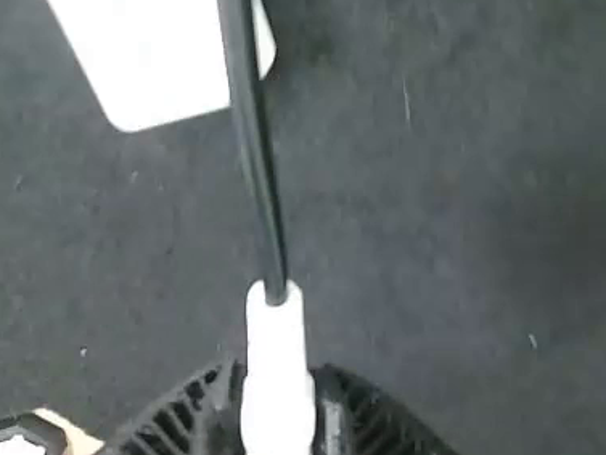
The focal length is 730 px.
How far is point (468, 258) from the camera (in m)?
0.16
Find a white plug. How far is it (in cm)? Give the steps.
Location: (278, 407)
Opposite edges: (241, 434), (316, 425)
Span in the image = sqrt((316 - 241)^2 + (434 - 425)^2) = 76 px
True span ≈ 1.3 cm
Distance = focal length * true span / span in the image = 730 * 1.3 / 76 = 12.5 cm
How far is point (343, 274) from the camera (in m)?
0.17
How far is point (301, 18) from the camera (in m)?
0.14
